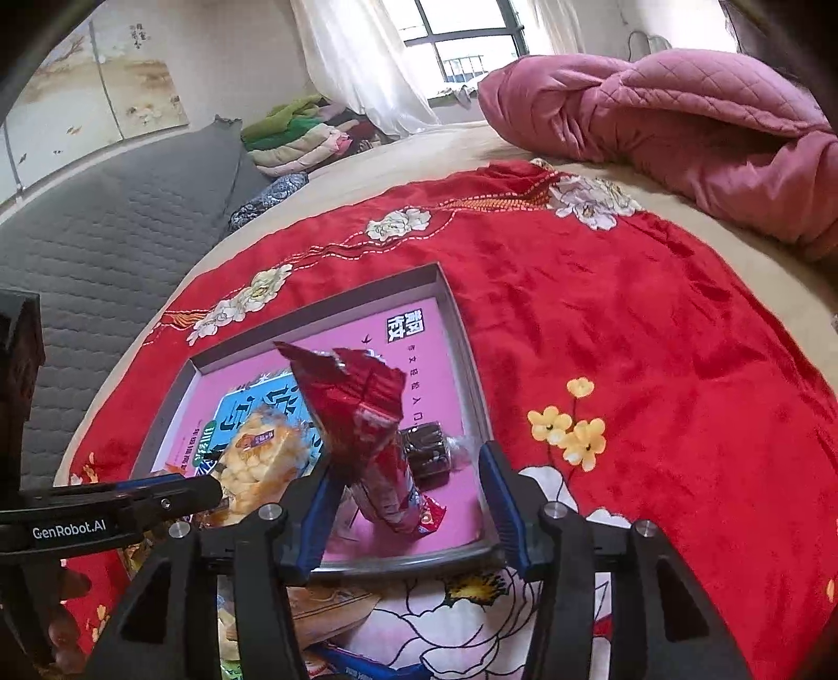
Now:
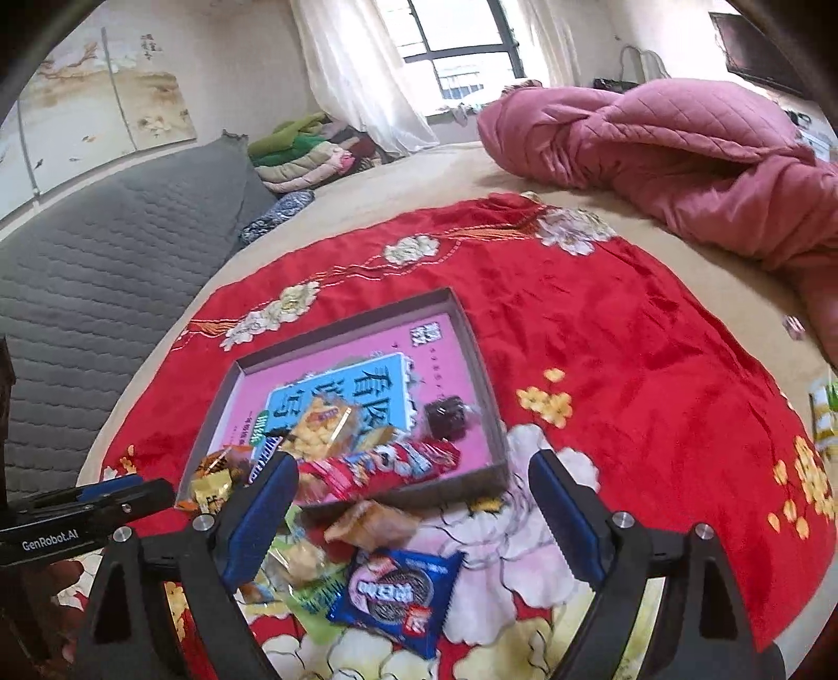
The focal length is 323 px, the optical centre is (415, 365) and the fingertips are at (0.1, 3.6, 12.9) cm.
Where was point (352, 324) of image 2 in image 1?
[318, 312]
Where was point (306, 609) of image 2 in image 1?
out of view
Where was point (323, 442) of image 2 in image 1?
[253, 478]
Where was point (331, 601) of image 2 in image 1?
out of view
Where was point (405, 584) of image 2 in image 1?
out of view
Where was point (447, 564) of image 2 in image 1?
[403, 676]
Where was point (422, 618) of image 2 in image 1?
out of view
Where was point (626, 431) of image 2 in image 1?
[679, 475]
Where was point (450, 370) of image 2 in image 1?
[432, 375]
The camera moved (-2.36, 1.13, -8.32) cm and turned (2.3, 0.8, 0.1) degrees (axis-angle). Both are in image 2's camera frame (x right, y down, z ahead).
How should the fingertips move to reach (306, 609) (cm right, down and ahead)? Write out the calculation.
Same point in image 1: out of view, so can't triangulate
Depth by eye: about 16.0 cm
Right of the camera: about -7.3 cm
Down from the camera: about 16.3 cm
From the fingertips = (right, down, depth) - fingertips = (-7.3, 16.3, 16.0) - (0.1, 3.6, 12.9) = (-7.4, 12.7, 3.1) cm
Would closing now pinch that exact spot? no
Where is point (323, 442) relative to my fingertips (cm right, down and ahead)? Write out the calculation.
Same point in image 1: (253, 478)
Lens distortion: too large to triangulate
Depth by eye: about 23.8 cm
Right of the camera: about -7.1 cm
Down from the camera: about 5.9 cm
From the fingertips = (right, down, depth) - fingertips = (-7.1, 5.9, 23.8) - (0.1, 3.6, 12.9) = (-7.2, 2.3, 10.9) cm
Would closing now pinch that exact spot? no
